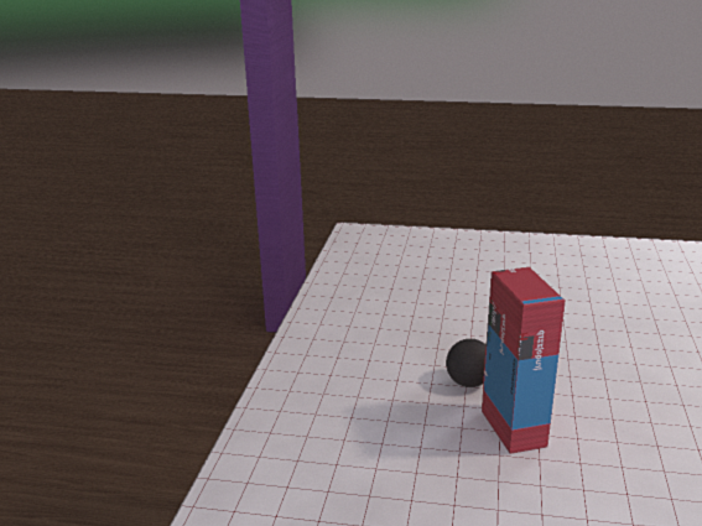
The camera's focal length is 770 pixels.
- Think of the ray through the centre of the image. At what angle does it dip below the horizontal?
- 25°.
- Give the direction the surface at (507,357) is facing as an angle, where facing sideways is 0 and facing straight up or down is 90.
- 0°.
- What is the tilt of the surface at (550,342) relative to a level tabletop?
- 90°.
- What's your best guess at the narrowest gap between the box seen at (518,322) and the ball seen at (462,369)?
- 0.8 inches.
